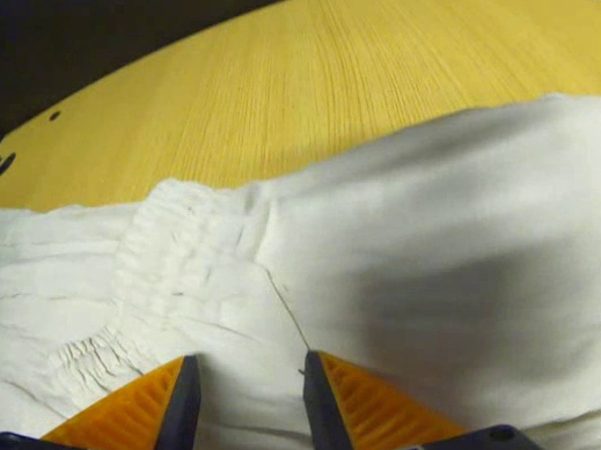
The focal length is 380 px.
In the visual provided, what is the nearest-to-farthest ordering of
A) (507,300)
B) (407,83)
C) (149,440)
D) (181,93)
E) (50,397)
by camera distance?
(149,440) < (507,300) < (50,397) < (407,83) < (181,93)

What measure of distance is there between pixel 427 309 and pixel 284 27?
1.185ft

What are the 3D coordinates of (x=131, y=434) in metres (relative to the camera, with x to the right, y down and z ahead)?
(-0.041, 0.063, 0.075)

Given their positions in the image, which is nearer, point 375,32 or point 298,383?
point 298,383

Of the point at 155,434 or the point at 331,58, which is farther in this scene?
the point at 331,58

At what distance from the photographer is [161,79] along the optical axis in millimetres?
392

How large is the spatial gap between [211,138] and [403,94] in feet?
0.513

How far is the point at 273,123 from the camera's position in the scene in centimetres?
26.9

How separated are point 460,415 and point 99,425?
0.361ft

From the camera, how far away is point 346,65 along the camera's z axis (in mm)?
277

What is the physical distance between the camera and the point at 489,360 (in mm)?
111

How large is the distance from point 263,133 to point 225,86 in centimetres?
10.3

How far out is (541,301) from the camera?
0.112m

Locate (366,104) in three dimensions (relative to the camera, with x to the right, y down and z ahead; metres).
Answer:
(0.048, -0.093, 0.244)

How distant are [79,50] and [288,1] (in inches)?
12.34

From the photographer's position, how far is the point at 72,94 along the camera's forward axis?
0.515 metres

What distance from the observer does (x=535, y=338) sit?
106 millimetres

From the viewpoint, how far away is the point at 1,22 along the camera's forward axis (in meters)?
0.315

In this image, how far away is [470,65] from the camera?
228mm

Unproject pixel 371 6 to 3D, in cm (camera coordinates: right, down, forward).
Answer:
(8.3, -25.2, 31.9)

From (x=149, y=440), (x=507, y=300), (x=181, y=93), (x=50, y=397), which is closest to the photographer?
(x=149, y=440)

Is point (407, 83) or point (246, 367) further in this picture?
point (407, 83)

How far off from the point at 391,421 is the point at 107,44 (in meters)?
0.569
